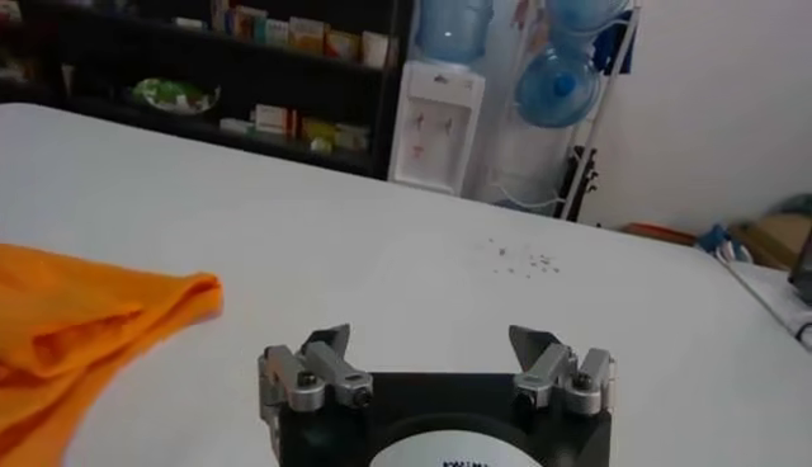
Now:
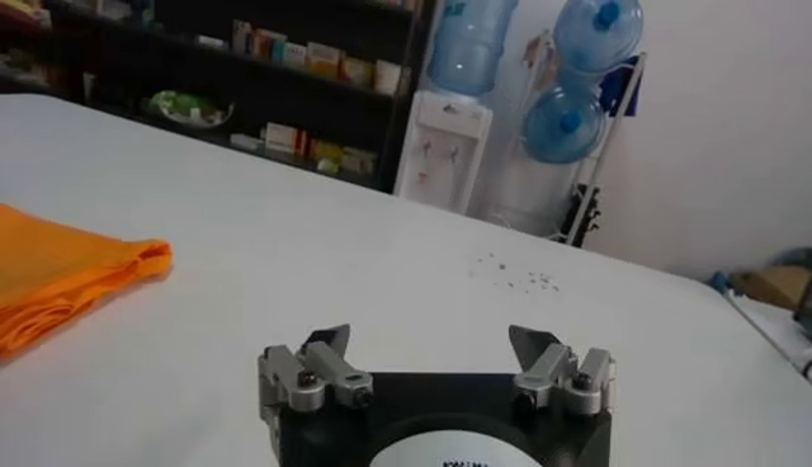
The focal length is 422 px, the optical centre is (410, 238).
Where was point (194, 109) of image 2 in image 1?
[180, 96]
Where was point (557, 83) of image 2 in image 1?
[550, 44]
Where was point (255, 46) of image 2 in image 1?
[236, 25]
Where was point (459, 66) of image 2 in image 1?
[448, 34]
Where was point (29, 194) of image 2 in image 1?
[30, 219]
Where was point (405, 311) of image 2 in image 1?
[410, 309]
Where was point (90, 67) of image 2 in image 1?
[68, 58]
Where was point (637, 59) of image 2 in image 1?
[631, 13]
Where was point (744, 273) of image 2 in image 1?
[742, 224]
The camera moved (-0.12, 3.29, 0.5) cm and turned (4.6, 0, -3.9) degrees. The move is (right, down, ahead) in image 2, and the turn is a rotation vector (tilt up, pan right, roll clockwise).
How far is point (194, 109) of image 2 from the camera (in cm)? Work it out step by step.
In image 1: (180, 96)
Lens distortion: small
Without the rotation = (180, 96) rotated by (-4.6, 0, 3.9) degrees = (194, 118)
Parallax in y = 118 - 109 = 9 px, too small to triangulate
Estimated depth ~ 177.4 cm
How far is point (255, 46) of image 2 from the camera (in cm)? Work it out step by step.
In image 1: (236, 25)
Lens distortion: small
Without the rotation = (236, 25) rotated by (-4.6, 0, 3.9) degrees = (256, 55)
Parallax in y = 55 - 46 = 9 px, too small to triangulate
Estimated depth ~ 182.3 cm
